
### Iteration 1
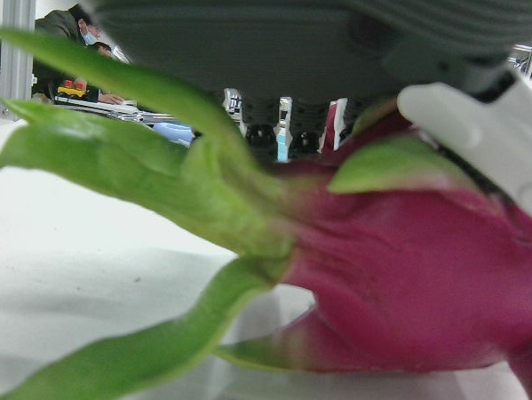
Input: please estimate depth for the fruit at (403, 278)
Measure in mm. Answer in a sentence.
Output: The fruit at (403, 278) is at a depth of 106 millimetres.

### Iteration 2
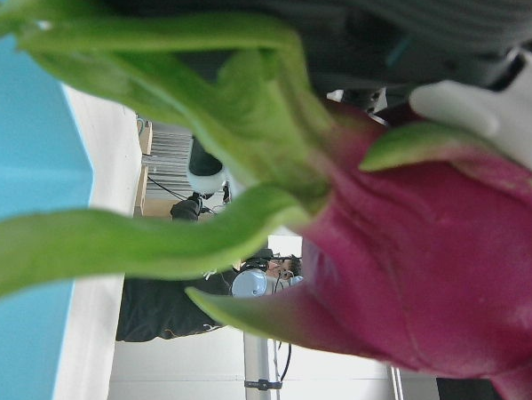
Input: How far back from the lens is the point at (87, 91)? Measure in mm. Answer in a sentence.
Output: Along the camera's viewing axis, the point at (87, 91) is 93 millimetres out.
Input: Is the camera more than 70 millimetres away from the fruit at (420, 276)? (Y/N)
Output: Y
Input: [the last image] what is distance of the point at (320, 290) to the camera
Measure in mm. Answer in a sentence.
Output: The camera is separated from the point at (320, 290) by 120 millimetres.
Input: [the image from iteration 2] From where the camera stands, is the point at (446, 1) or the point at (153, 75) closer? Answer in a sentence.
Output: When the point at (446, 1) and the point at (153, 75) are compared by distance to the camera, the closer is the point at (446, 1).
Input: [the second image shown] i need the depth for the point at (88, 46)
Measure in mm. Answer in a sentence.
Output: Seen from the camera, the point at (88, 46) lies at a depth of 80 millimetres.
